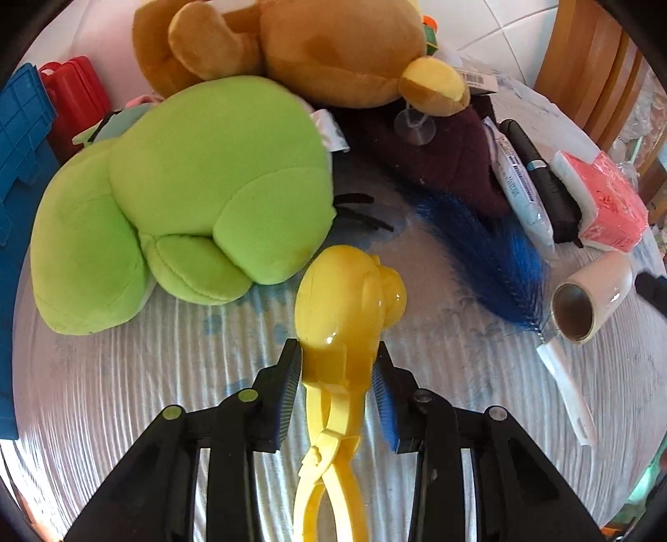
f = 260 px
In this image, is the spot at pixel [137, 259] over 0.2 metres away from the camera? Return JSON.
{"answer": false}
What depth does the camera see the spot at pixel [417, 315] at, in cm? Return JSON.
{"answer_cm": 14.4}
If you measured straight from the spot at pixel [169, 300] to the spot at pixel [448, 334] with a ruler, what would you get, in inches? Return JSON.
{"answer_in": 7.2}
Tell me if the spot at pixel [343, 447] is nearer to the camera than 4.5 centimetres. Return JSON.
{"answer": false}
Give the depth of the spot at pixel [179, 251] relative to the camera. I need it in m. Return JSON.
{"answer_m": 0.097}
